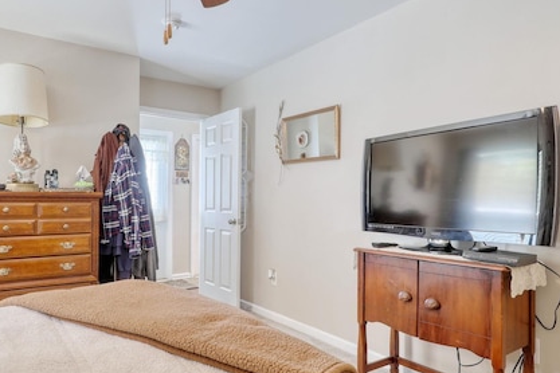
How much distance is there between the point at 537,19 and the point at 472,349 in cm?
166

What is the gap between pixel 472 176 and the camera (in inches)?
82.4

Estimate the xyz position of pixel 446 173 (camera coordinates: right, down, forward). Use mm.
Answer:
(875, -64, 2194)

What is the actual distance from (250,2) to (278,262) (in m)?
2.19

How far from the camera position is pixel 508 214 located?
1949 millimetres

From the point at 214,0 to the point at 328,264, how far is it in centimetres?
211

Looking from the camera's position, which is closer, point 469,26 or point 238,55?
point 469,26

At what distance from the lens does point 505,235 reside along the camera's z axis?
194 centimetres

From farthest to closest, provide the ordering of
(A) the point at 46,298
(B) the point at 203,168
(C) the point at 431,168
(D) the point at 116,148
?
(B) the point at 203,168 → (D) the point at 116,148 → (C) the point at 431,168 → (A) the point at 46,298

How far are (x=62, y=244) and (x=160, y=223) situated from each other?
2620mm

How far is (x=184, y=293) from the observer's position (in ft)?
4.64

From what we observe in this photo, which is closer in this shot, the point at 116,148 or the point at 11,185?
the point at 11,185

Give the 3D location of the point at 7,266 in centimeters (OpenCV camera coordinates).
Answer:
(-175, 51, 227)

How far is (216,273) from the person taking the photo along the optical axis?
4.05 metres

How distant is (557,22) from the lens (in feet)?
6.78

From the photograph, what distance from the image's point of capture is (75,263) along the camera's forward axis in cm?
254

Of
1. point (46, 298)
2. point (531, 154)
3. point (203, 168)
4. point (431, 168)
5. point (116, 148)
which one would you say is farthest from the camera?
point (203, 168)

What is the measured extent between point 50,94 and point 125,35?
0.78m

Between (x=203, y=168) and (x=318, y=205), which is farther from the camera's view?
(x=203, y=168)

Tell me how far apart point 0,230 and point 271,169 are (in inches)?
89.3

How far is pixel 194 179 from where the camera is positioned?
542cm

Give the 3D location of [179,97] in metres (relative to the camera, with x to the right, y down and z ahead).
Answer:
(-1.12, -0.98, 4.17)

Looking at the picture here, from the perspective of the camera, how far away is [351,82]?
301 centimetres
